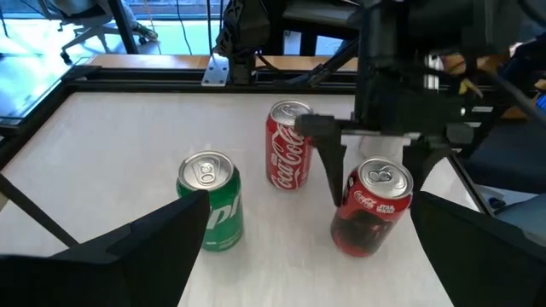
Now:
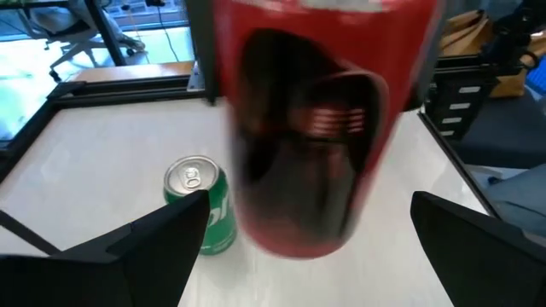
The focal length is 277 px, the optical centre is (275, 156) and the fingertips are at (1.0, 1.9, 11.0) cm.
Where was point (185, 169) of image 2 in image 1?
[200, 163]
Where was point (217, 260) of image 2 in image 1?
[222, 257]
